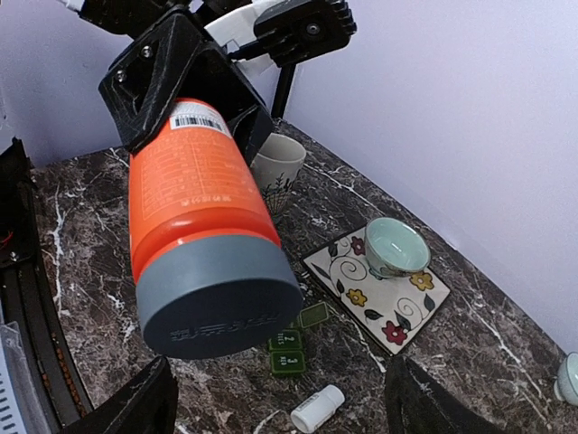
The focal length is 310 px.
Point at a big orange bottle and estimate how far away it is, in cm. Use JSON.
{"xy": [218, 288], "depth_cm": 7.3}
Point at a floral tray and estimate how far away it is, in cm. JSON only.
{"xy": [392, 309], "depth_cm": 44.2}
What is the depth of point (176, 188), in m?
0.09
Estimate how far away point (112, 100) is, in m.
0.14
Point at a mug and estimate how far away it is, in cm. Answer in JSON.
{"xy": [284, 167], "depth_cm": 44.5}
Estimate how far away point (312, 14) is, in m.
0.14
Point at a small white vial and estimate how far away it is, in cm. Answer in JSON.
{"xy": [316, 410], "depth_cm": 28.5}
